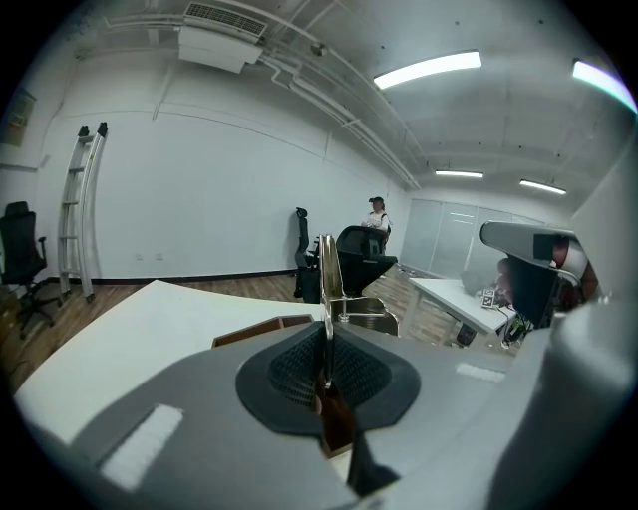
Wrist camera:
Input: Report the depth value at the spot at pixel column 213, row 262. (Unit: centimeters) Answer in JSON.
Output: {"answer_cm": 783.7}
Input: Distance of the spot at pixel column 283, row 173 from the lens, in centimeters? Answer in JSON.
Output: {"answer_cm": 905.1}
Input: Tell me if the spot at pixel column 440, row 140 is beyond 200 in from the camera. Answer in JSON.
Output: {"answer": true}
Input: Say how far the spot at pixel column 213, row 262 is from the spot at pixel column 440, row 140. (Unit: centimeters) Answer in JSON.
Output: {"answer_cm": 2328.2}
